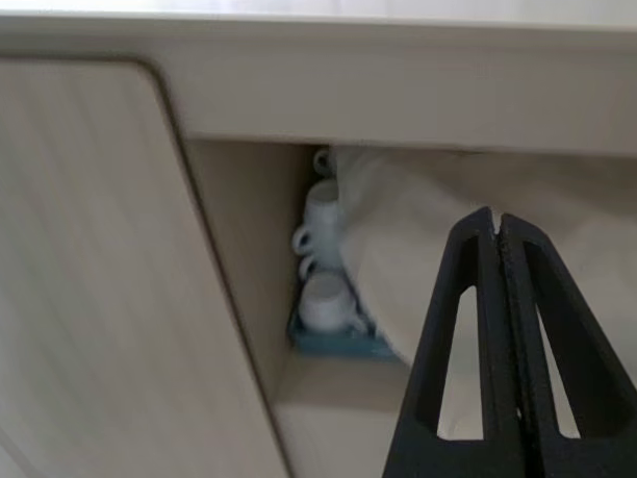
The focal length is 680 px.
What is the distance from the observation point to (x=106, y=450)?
99.6 centimetres

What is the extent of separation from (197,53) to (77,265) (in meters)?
0.294

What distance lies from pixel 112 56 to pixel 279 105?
13.2cm

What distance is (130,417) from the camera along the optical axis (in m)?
0.919

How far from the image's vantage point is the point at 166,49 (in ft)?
1.820

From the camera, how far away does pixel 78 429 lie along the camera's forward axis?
38.28 inches

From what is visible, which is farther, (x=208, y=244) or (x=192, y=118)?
(x=208, y=244)

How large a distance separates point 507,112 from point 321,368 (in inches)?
18.65

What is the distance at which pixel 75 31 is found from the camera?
55.9 centimetres

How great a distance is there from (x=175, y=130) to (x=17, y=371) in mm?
473

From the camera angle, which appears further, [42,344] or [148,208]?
[42,344]

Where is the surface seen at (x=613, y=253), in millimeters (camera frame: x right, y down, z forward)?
(329, 15, 710)

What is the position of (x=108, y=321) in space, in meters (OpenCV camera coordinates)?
(-0.222, 0.090, 0.788)

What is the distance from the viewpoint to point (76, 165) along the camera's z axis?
0.646 metres

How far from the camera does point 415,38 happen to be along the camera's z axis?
1.596ft

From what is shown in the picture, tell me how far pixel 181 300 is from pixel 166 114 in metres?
0.223

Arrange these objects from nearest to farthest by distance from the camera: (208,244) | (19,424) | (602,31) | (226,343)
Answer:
(602,31)
(208,244)
(226,343)
(19,424)

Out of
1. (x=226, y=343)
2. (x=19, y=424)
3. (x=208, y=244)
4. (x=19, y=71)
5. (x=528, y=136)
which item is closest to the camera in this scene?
(x=528, y=136)

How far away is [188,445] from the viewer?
3.052 ft

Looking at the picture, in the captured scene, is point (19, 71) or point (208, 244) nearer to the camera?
point (19, 71)

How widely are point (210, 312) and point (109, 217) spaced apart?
139 millimetres

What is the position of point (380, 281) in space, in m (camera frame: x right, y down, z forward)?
(0.077, 0.050, 0.803)

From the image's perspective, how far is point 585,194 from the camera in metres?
0.735
